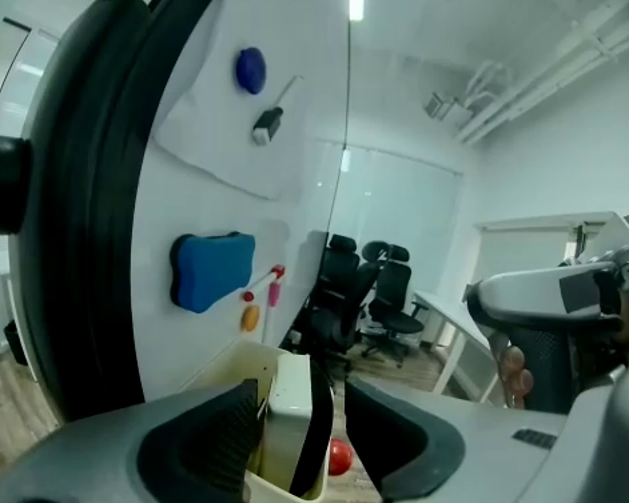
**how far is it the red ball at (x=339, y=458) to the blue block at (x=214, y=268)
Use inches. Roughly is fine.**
7 in.

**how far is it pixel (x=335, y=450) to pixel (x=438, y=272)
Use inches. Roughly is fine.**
109 in.

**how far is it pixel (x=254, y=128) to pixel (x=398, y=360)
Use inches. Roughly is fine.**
103 in.

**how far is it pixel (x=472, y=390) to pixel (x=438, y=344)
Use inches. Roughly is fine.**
30 in.

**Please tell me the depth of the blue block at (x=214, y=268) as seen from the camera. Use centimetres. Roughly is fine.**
10 cm.

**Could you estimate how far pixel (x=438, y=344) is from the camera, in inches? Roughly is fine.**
93 in.

